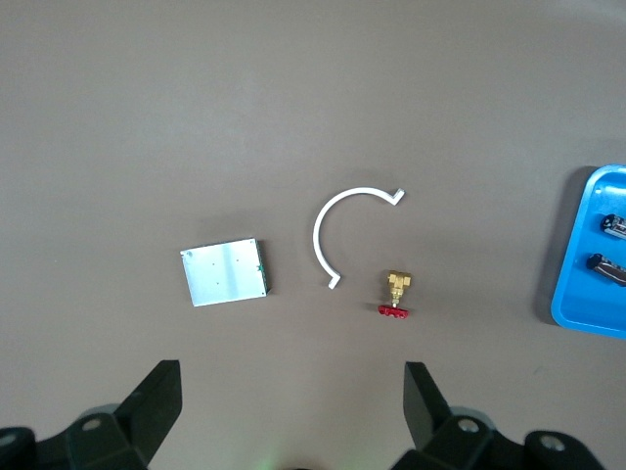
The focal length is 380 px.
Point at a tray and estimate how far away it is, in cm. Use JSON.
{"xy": [587, 305], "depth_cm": 62.6}
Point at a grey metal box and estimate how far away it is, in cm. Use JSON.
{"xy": [226, 271], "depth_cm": 63.0}
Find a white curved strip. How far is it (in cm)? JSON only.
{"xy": [317, 237], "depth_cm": 63.0}
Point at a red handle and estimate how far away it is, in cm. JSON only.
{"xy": [393, 312], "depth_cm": 61.7}
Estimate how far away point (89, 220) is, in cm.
67.4
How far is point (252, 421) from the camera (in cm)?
71.1
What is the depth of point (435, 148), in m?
0.609
